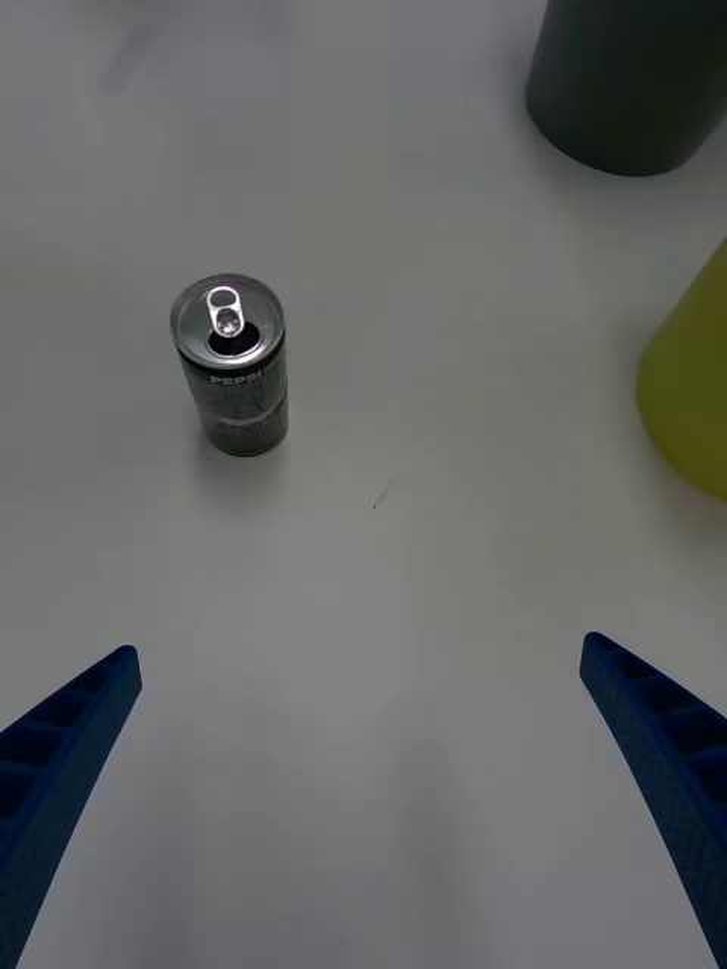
How much is the width of the can at (230, 344)?
1) 0.01 m
2) 0.09 m
3) 0.05 m
4) 0.02 m
3)

distance from camera to the can at (230, 344)?
1) 0.38 m
2) 0.27 m
2)

